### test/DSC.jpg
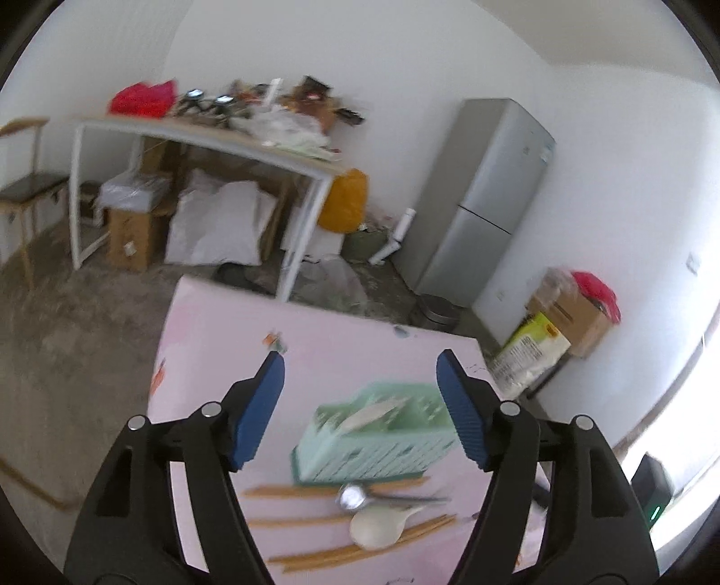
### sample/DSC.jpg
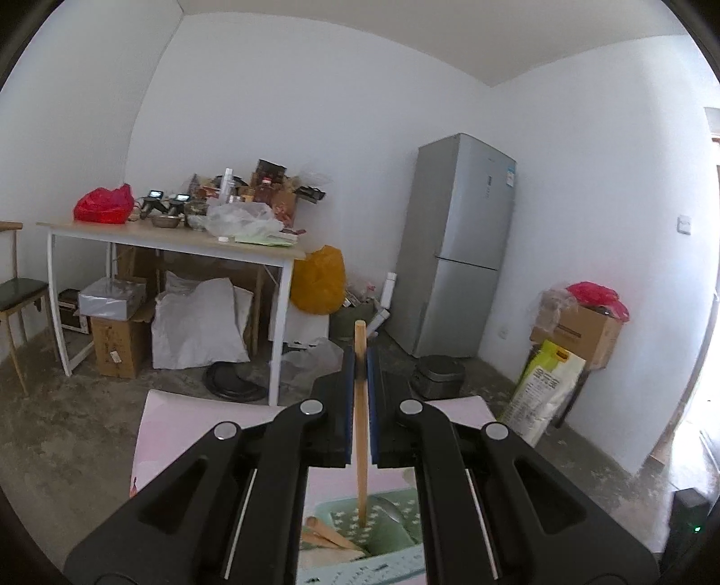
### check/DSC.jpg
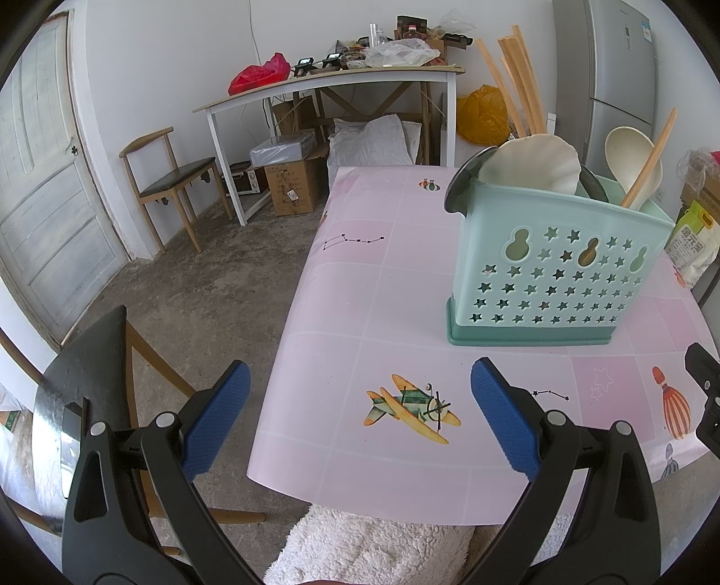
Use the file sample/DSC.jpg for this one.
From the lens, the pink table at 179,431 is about 32.7 centimeters away.
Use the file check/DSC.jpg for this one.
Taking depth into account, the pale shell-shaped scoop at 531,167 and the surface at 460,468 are 18.7 centimeters apart.
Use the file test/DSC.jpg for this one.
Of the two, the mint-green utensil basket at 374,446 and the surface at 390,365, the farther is the surface at 390,365.
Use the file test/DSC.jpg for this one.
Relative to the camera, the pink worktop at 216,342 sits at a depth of 37.7 centimeters.
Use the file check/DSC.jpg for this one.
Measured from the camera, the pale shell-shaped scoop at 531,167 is 11.6 centimeters away.
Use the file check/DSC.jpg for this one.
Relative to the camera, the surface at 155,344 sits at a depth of 83.2 centimeters.
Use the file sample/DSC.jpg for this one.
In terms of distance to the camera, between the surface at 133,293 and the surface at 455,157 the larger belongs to the surface at 455,157.
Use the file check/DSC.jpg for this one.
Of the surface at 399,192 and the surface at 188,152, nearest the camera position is the surface at 399,192.
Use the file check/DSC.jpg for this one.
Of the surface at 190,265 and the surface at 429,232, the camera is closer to the surface at 429,232.
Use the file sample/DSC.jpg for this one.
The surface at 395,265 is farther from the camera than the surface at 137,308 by 127.5 centimeters.
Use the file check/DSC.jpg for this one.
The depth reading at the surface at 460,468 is 14.5 centimeters.
